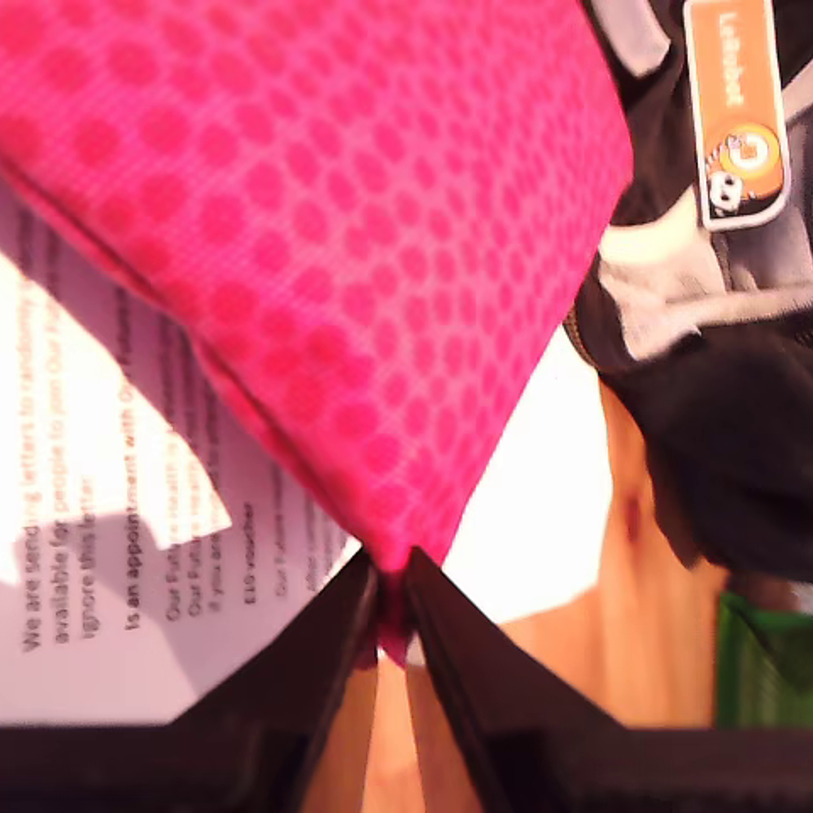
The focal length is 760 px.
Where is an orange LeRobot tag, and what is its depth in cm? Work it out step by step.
Pixel: (737, 110)
Opposite edges: (692, 116), (782, 108)
Size in pixels = √((782 − 692)² + (116 − 108)²) = 90 px
Real size ≈ 3.6 cm
Depth = focal length × real size / size in pixels = 760 × 3.6 / 90 = 30.4 cm
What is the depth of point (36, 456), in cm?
12.2
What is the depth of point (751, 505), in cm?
27.9
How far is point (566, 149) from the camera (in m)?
0.186
